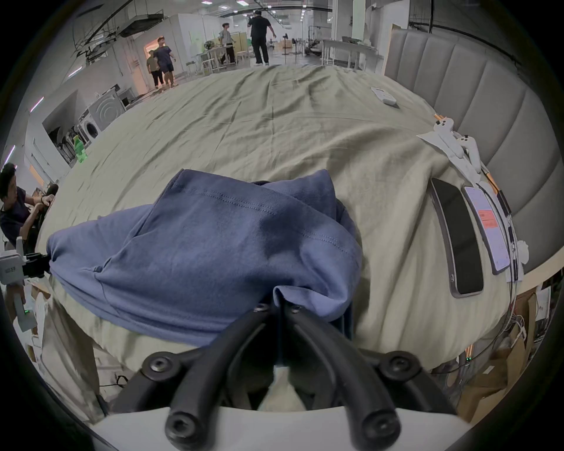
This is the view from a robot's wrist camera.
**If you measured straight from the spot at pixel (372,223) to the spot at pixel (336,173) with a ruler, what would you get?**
2.7 in

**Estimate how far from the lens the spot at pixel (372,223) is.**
5.4 in

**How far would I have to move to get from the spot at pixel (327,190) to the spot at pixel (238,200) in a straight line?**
2.8 in

